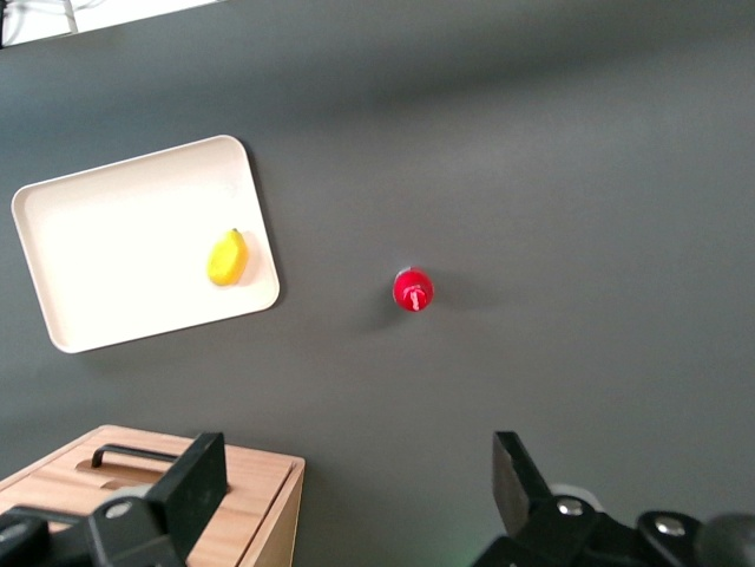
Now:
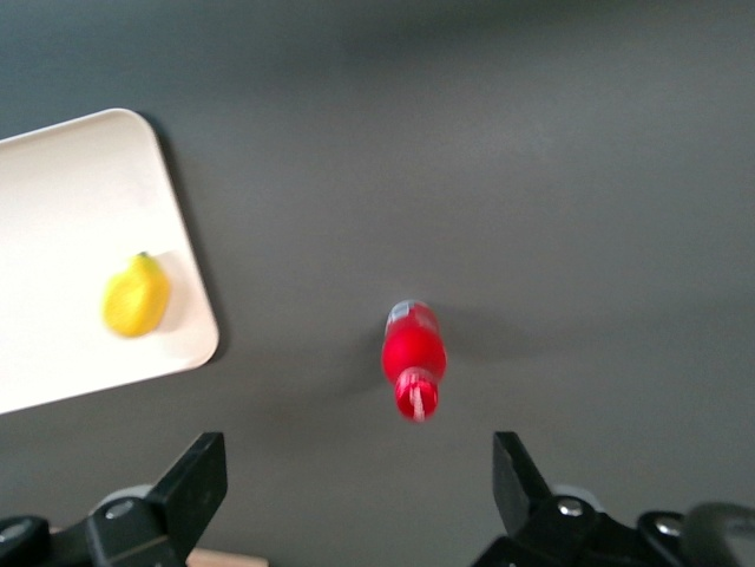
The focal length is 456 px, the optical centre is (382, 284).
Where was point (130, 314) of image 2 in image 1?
[224, 270]
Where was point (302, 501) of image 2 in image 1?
[332, 410]
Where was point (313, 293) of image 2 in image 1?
[345, 260]
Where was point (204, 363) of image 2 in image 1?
[269, 307]
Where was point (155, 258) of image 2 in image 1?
[240, 233]
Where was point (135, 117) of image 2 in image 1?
[234, 141]
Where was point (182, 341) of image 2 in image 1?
[254, 292]
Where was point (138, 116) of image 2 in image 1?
[236, 140]
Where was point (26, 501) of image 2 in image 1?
[136, 407]
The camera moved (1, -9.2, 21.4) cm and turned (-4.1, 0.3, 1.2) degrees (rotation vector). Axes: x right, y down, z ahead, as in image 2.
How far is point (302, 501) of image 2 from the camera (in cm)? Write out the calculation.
In image 1: (332, 410)
Lens distortion: small
With the camera's turn undone = (332, 410) rotated by (4.1, -0.3, -1.2) degrees = (333, 377)
Parallax in y = 377 - 501 = -124 px
Pixels from centre = 377 - 284 = 93 px
Depth = (focal length × move down - pixels from centre × move ahead) / parallax = (456 × (-9.2) - 93 × 21.4) / (-124) = (-4195.2 - 1990.2) / (-124) = -6185.4 / (-124) = 49.9 cm
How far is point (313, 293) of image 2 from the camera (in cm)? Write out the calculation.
In image 1: (345, 260)
Lens distortion: small
With the camera's turn undone = (345, 260) rotated by (4.1, -0.3, -1.2) degrees = (342, 228)
Parallax in y = 228 - 293 = -65 px
Pixels from centre = 228 - 284 = -56 px
Depth = (focal length × move down - pixels from centre × move ahead) / parallax = (456 × (-9.2) - (-56) × 21.4) / (-65) = (-4195.2 - (-1198.4)) / (-65) = -2996.8 / (-65) = 46.1 cm
